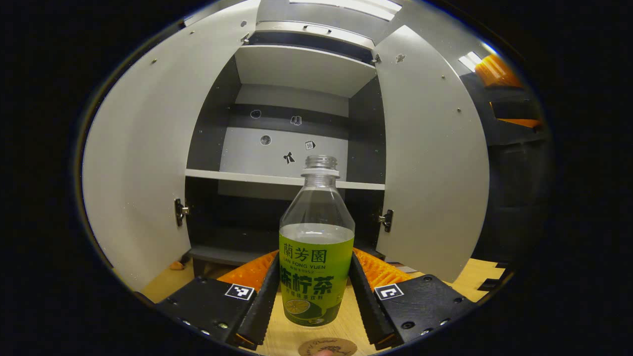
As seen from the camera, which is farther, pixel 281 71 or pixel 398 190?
pixel 281 71

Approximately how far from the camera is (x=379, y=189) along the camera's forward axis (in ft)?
1.162

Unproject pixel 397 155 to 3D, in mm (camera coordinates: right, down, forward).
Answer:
(184, -60, 334)

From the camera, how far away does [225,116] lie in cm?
44.9

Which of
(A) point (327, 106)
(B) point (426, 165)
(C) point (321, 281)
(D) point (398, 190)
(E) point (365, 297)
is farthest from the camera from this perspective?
(A) point (327, 106)

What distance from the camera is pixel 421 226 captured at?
245 mm

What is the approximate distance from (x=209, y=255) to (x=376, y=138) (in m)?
0.534

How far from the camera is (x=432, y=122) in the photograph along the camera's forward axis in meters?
0.232

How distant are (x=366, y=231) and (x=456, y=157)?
324 millimetres

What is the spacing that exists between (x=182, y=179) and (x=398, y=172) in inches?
17.48

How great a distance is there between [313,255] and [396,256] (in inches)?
11.96

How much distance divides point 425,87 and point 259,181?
0.405 metres

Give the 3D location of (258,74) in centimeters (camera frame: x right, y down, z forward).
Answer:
(-21.6, -43.4, 44.5)

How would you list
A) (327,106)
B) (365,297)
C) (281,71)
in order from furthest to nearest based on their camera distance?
1. (327,106)
2. (281,71)
3. (365,297)

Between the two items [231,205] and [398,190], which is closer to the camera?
[398,190]

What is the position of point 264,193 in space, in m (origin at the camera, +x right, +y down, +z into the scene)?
(-0.176, 0.059, 0.520)

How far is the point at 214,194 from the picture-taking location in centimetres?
44.0

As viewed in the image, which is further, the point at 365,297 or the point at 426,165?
the point at 426,165

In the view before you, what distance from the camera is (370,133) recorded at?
45.8 centimetres

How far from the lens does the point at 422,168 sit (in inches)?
10.30

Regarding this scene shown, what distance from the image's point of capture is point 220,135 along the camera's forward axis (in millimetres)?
454

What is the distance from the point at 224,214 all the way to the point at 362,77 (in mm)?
733

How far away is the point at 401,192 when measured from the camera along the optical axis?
1.023 feet
